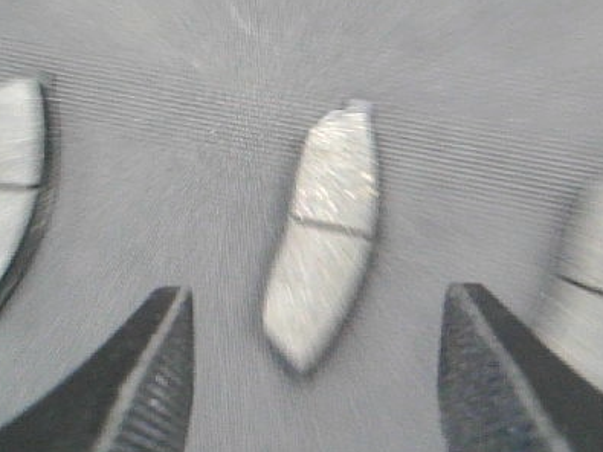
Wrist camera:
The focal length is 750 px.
> Is it the point at <77, 405> or the point at <232, 258> that's closer to the camera?
the point at <77, 405>
> Tell me the distance from the viewpoint to the point at <336, 63>.
about 34.4 cm
> How far does the camera sit from the point at <200, 0>?
about 36.0 cm
> distance camera the point at <60, 187>
about 35.0 cm
